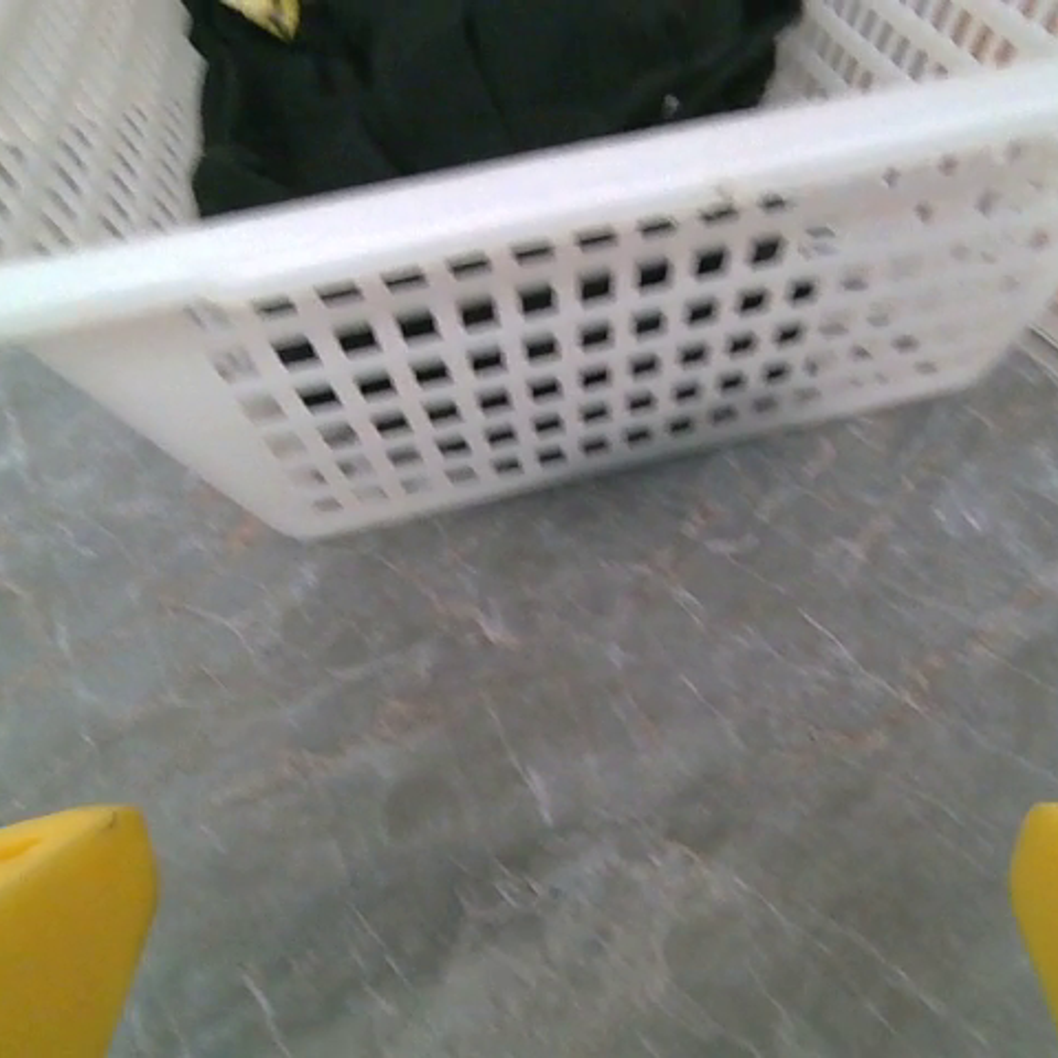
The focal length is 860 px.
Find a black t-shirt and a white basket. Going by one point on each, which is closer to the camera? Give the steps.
Black t-shirt: pixel (486, 76), depth ≈ 23.1 cm
White basket: pixel (594, 331), depth ≈ 16.4 cm
Comparison: 16.4 < 23.1
Closer to the camera: white basket
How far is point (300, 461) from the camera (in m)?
0.18
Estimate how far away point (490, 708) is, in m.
0.19
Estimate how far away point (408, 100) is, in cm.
23.3
